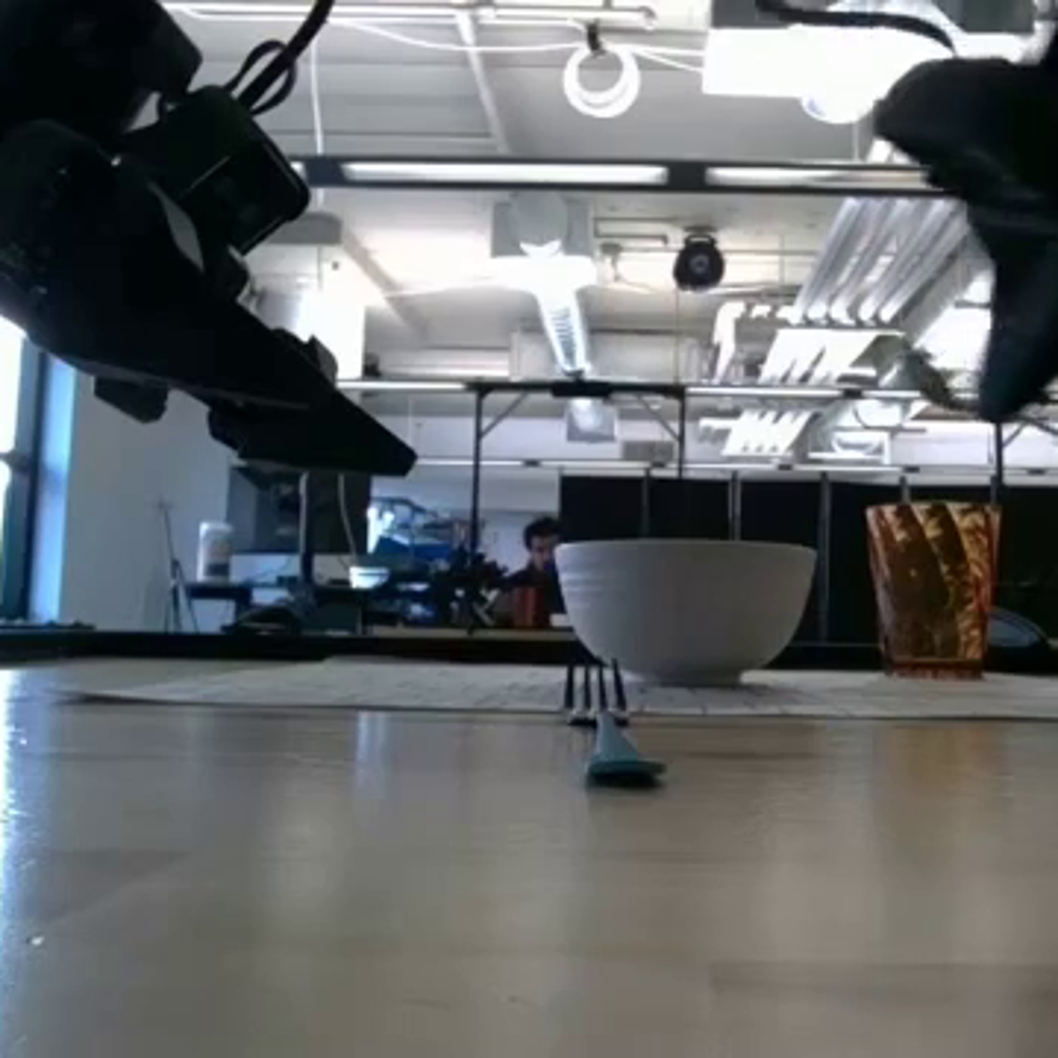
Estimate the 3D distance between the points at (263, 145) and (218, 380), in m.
0.111
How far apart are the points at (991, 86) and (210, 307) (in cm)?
24.7
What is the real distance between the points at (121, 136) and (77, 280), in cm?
14.1
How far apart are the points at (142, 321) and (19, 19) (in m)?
0.151
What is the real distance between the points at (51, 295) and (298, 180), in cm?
12.5
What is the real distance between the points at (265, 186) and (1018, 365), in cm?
29.3
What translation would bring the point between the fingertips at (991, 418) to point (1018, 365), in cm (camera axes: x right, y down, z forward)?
0.4, -1.8, -1.7
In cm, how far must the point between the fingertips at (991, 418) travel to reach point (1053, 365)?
3.0
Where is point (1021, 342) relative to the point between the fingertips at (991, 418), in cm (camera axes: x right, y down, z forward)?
0.4, -2.7, -1.8
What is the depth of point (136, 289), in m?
0.296
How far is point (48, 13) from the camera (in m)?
0.347
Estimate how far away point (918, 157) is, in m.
0.349
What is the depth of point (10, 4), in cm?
34.8
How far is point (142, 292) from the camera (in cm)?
29.6
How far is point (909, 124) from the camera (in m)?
0.317
